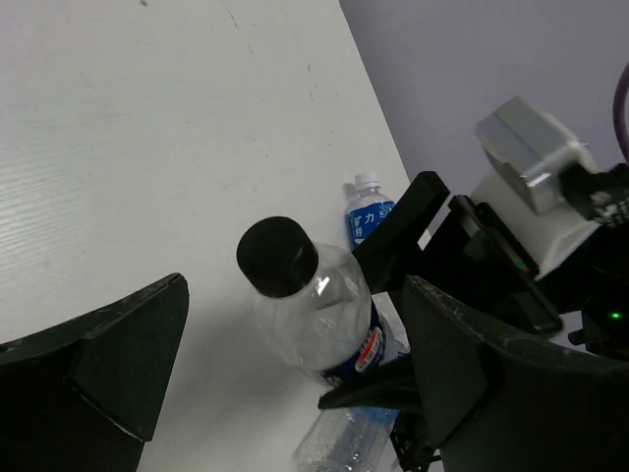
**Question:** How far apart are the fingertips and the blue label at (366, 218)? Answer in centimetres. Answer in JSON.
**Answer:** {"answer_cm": 35.3}

